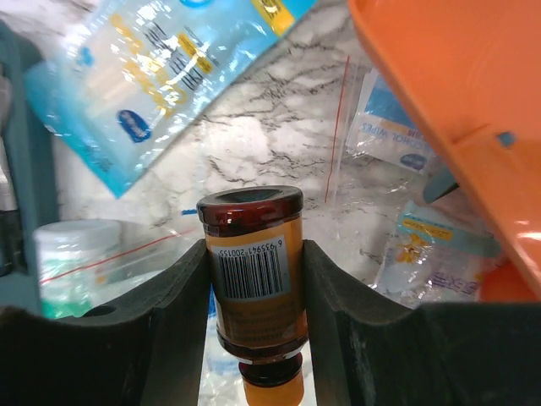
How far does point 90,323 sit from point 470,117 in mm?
126

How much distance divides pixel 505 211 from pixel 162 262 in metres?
0.20

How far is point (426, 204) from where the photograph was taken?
0.611 ft

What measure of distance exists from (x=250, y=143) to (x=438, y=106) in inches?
4.65

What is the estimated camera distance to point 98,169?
21.9cm

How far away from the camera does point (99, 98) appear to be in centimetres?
20.4

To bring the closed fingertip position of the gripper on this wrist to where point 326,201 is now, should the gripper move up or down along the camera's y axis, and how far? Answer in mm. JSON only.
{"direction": "up", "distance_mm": 22}

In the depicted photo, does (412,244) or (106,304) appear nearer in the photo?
(106,304)

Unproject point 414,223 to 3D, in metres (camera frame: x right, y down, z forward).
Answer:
(0.079, 0.011, 0.185)

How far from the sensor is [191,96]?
0.643 ft

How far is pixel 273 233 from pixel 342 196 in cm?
9.6

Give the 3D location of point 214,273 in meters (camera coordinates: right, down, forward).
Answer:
(-0.023, 0.027, 0.131)

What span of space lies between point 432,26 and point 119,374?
138 millimetres

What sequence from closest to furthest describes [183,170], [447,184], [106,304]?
[106,304]
[447,184]
[183,170]

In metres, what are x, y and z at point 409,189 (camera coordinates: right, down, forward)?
(0.082, -0.009, 0.199)

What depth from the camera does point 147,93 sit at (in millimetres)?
197

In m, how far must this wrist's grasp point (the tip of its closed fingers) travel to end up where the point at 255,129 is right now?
0.09

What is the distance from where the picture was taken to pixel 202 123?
20.9cm

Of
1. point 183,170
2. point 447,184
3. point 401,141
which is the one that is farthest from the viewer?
point 183,170

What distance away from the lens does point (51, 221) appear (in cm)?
21.8

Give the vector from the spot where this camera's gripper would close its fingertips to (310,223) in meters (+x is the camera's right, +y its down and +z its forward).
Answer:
(0.030, -0.008, 0.062)

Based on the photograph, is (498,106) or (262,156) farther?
(262,156)

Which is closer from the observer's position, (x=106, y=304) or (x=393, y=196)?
(x=106, y=304)

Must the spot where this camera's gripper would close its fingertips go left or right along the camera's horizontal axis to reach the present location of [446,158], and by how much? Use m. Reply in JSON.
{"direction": "right", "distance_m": 0.061}

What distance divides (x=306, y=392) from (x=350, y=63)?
215mm

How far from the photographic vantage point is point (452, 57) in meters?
0.12

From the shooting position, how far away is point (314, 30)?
0.20 metres
